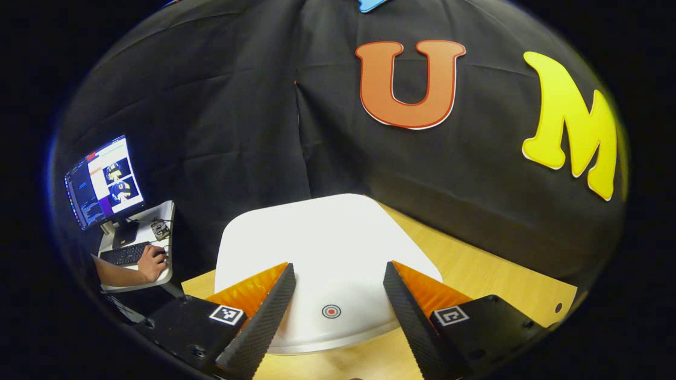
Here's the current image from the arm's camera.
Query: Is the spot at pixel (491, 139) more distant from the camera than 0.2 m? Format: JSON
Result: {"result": true}
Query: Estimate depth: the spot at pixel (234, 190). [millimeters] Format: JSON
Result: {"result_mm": 705}
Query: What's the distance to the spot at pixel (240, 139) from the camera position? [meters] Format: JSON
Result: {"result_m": 0.623}
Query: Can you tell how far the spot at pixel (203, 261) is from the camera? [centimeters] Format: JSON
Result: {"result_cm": 81.3}
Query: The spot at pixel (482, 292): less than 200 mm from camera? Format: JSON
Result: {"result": false}
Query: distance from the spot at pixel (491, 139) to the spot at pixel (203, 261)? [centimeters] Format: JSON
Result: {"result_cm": 132.1}
